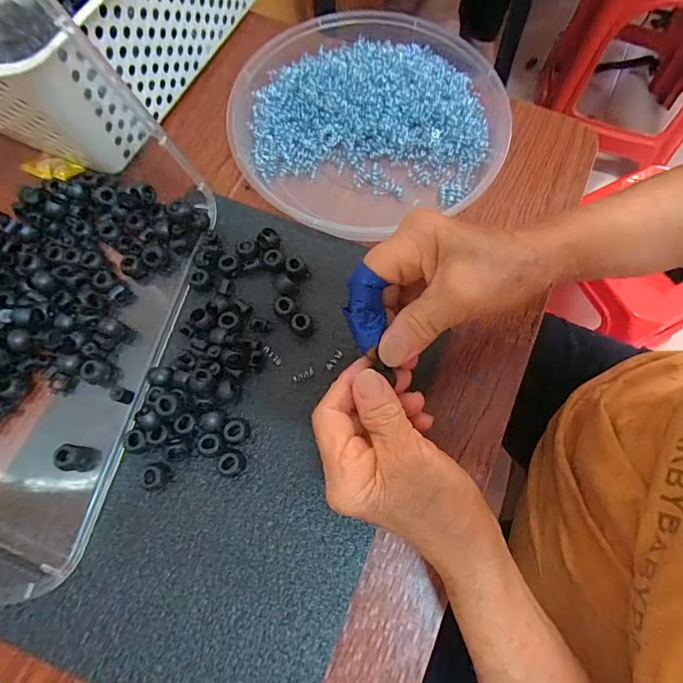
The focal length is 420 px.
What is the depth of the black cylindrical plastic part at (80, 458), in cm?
28.4
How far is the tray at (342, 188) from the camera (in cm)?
37.4
